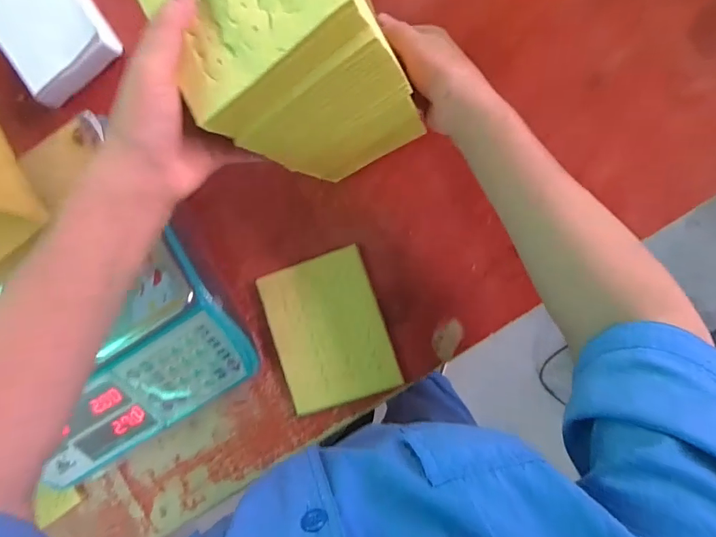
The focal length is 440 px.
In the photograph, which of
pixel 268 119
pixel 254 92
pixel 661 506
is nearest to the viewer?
pixel 661 506

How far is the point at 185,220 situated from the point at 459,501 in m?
0.40

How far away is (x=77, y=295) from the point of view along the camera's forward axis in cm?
25.6

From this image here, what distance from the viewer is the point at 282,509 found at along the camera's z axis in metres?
0.28

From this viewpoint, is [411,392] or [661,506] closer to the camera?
[661,506]

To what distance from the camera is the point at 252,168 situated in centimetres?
49.3

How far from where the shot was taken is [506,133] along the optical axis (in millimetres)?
363

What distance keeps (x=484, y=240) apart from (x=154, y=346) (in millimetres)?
360

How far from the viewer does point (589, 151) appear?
469mm

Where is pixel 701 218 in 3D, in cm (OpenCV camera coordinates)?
(95.3, -14.0, 124.6)

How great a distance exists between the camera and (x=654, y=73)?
0.46m

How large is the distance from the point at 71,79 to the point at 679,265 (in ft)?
4.91

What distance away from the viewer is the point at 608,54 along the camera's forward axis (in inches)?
18.08

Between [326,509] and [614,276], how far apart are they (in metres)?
0.27

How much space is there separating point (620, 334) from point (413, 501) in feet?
0.61

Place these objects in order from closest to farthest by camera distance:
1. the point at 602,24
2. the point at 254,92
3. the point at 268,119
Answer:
the point at 254,92 < the point at 268,119 < the point at 602,24

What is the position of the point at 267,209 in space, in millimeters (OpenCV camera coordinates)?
(-105, -68, 500)

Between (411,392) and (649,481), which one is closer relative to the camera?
(649,481)

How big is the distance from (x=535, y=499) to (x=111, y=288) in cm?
27.9

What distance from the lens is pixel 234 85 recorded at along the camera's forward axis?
10.68 inches

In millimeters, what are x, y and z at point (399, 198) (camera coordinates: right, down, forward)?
(45, -77, 483)

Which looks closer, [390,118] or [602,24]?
[390,118]

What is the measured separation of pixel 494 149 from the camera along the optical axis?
0.37 m
